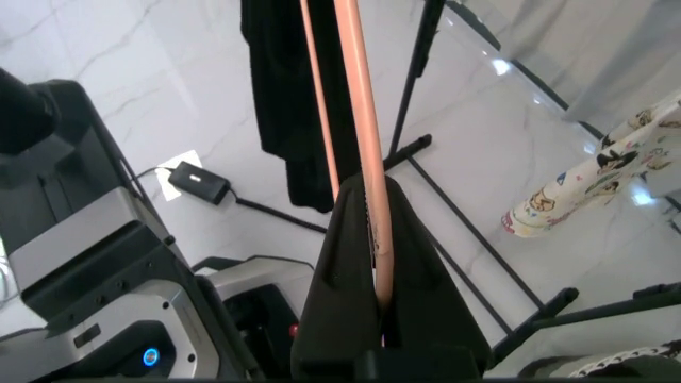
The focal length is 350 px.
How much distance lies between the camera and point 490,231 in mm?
1213

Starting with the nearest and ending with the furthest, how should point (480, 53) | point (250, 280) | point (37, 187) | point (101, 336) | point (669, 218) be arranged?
1. point (101, 336)
2. point (37, 187)
3. point (250, 280)
4. point (669, 218)
5. point (480, 53)

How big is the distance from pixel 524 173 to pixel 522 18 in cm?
65.8

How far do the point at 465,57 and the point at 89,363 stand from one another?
5.564 ft

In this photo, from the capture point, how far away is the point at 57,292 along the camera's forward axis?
0.365m

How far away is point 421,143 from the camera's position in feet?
4.398

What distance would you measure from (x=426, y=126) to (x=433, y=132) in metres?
0.042

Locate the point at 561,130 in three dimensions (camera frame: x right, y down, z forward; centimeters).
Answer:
(92.5, -25.5, 140.8)

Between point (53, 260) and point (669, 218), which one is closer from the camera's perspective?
point (53, 260)

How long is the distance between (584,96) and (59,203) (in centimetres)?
162.0

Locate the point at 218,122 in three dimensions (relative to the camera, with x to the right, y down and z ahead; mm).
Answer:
(-485, -281, 1394)

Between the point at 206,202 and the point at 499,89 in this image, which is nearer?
the point at 206,202

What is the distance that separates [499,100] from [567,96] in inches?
10.49

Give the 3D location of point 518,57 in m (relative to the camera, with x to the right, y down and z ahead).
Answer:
(0.810, -0.600, 1.525)

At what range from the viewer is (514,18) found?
143.2 centimetres

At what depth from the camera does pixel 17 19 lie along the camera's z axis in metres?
1.716

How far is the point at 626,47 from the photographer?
114.8cm

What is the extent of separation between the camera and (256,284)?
0.872 m

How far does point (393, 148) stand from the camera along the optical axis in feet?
4.055

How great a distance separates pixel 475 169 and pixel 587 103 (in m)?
0.521

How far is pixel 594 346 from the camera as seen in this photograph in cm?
104.6

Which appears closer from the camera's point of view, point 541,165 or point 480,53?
point 541,165

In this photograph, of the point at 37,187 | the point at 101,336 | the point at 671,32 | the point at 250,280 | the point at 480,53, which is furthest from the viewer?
the point at 480,53
